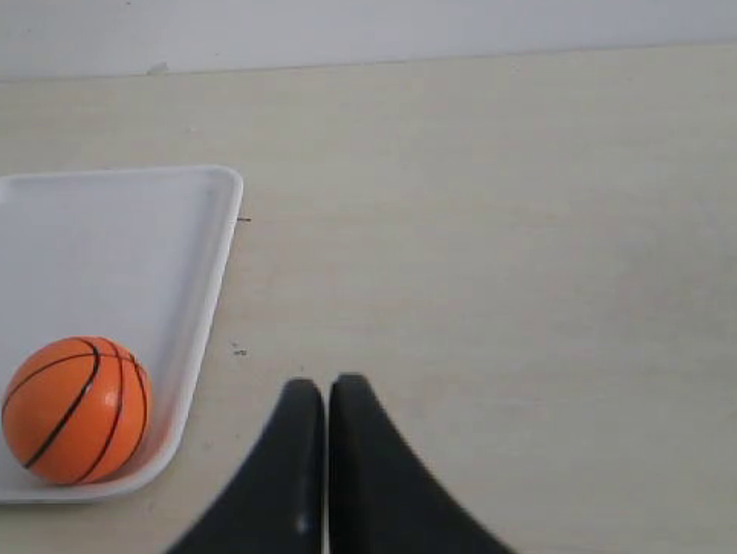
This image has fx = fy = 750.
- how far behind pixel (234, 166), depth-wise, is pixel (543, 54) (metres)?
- 0.133 metres
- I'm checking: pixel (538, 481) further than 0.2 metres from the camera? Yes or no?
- Yes
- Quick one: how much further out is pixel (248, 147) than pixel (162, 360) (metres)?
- 0.175 metres
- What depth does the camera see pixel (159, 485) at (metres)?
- 0.325 metres
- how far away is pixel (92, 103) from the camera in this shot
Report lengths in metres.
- 0.627 metres
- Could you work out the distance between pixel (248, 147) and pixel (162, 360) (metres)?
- 0.224 metres
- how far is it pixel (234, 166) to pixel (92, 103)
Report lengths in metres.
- 0.180 metres
